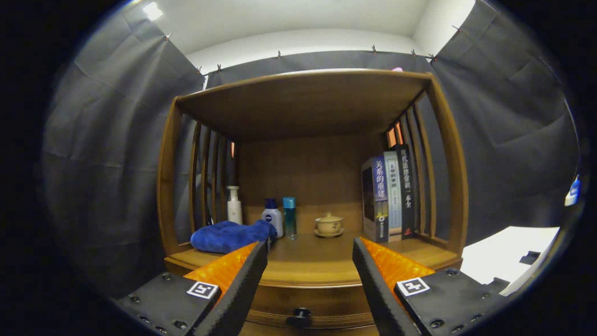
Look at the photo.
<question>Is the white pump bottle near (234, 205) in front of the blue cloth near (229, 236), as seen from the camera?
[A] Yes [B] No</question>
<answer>B</answer>
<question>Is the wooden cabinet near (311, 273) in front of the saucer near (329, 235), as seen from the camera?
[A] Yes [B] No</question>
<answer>A</answer>
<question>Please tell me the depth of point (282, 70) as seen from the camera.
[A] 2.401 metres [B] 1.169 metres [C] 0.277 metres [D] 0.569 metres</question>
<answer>B</answer>
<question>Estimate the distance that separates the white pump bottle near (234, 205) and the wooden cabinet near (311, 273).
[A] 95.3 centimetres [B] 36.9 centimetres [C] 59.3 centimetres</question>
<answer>B</answer>
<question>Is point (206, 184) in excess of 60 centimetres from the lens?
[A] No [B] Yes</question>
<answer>A</answer>
